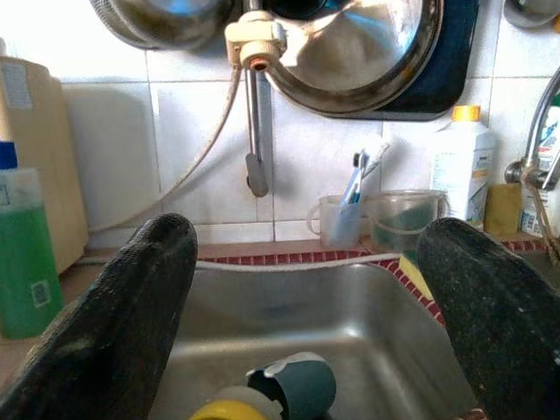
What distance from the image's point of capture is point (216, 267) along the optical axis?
1.735ft

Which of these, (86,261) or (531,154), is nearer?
(86,261)

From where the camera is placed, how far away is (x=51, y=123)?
459 millimetres

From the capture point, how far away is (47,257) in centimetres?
36.3

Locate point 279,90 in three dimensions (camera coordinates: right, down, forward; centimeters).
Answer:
(-0.2, -18.8, 55.8)

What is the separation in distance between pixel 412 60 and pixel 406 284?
31.3 centimetres

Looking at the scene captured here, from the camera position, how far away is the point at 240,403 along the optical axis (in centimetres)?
35.6

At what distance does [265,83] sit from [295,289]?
0.326m

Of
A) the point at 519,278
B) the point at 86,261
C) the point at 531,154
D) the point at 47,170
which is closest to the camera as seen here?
the point at 519,278

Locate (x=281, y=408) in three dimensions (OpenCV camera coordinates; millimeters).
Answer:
(2, 215, 384)

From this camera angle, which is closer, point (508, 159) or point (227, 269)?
point (227, 269)

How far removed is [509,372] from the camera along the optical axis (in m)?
0.066

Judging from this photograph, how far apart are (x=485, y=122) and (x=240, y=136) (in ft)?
1.404

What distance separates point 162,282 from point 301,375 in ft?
1.262

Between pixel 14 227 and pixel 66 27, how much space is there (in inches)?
13.50

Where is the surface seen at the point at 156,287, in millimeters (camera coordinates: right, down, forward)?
(-26, 16, 74)

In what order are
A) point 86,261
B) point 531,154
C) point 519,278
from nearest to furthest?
point 519,278, point 86,261, point 531,154

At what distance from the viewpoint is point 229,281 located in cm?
53.6

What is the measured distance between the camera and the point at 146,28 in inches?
17.51

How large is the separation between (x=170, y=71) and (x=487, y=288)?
1.855ft

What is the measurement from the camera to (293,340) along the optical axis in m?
0.563

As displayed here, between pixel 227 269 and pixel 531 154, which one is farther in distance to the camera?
pixel 531 154

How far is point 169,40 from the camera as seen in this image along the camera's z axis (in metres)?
0.463
